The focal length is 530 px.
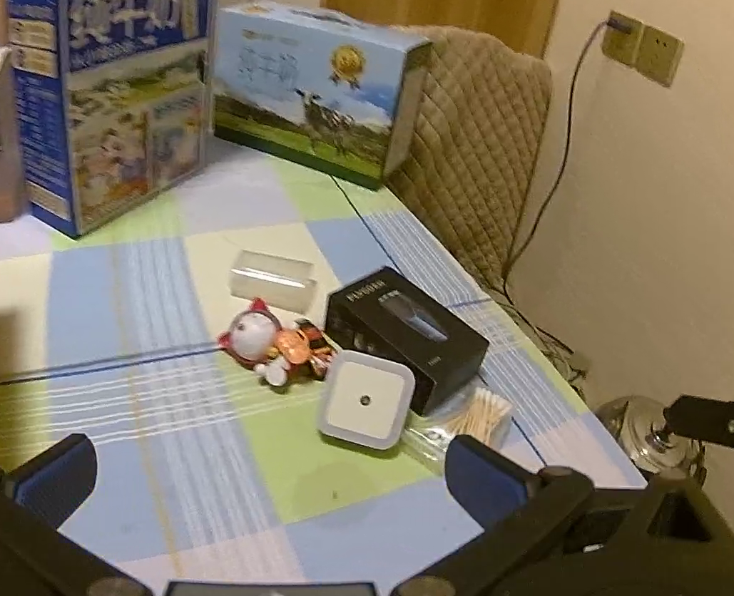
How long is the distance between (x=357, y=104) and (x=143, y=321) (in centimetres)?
39.1

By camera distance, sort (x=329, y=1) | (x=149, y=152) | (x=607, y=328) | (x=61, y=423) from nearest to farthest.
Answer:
(x=61, y=423) → (x=149, y=152) → (x=329, y=1) → (x=607, y=328)

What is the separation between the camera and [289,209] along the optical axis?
0.639 m

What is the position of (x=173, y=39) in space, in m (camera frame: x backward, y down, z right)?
(-0.504, -0.286, -0.200)

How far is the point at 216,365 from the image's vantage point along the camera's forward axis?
0.428m

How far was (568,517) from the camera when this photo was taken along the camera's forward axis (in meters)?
0.080

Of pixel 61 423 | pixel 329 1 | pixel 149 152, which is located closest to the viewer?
pixel 61 423

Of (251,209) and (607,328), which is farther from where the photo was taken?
(607,328)

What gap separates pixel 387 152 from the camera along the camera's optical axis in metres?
0.683

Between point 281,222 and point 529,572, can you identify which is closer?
point 529,572

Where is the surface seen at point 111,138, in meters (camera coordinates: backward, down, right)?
(-0.490, -0.170, -0.260)

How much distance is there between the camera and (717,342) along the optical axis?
0.767 metres

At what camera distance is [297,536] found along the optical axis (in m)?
0.325

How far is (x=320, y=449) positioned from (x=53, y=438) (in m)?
0.202

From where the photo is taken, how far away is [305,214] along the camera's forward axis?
0.638 metres

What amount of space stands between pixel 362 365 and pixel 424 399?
6.7cm

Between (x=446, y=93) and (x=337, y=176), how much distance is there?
0.302 meters

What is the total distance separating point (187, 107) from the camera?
1.912 ft

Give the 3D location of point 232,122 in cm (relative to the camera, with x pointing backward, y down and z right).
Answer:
(-73.3, -26.0, -19.1)

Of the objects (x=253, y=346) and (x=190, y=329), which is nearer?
(x=253, y=346)

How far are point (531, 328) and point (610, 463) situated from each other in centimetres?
68.8

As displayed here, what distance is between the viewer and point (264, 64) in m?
0.665

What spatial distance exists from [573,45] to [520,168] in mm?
286
